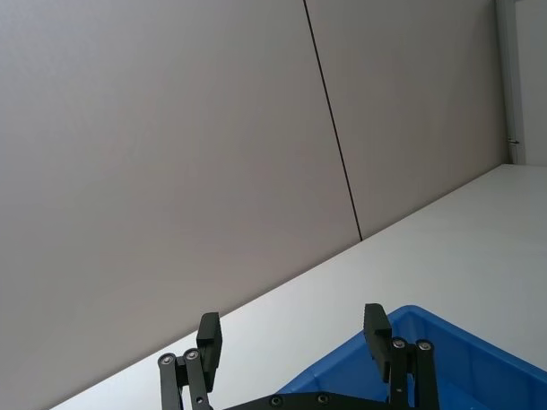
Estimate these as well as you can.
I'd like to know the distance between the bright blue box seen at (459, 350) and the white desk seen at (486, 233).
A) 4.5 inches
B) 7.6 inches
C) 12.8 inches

C)

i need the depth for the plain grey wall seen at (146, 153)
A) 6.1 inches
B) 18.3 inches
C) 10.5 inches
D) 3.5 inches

B)

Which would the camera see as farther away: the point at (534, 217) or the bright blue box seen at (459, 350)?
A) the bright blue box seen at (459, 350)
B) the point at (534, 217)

B)

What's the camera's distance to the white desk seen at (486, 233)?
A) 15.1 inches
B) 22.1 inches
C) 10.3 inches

B)

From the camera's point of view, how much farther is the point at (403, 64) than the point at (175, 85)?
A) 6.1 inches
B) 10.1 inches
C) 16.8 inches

A)

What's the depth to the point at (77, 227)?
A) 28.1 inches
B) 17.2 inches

B)

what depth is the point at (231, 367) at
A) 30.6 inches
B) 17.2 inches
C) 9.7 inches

B)

